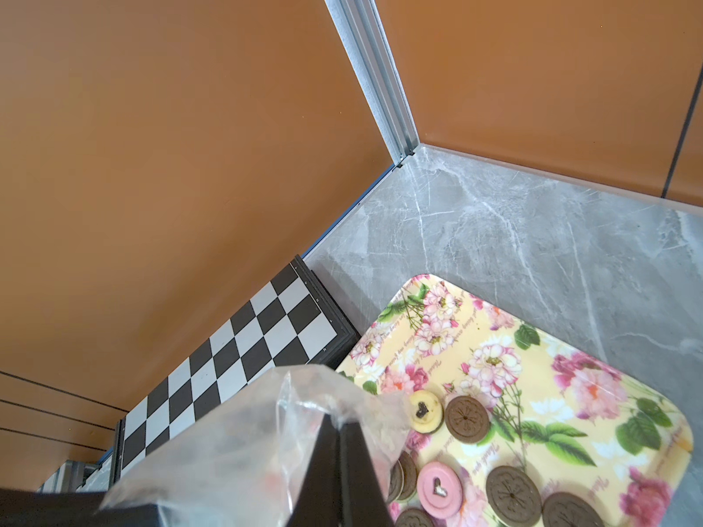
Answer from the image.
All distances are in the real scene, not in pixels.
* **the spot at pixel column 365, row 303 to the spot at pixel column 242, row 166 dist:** 24.8 centimetres.
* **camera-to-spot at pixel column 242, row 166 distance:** 40.9 centimetres.
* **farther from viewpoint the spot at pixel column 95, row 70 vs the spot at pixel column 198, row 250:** The spot at pixel column 198, row 250.
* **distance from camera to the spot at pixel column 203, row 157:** 37.8 centimetres.
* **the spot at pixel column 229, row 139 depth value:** 38.6 centimetres.
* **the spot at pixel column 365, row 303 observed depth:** 35.5 centimetres.
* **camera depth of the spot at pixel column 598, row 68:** 25.8 centimetres.
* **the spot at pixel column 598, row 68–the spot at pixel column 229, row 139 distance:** 39.7 centimetres.
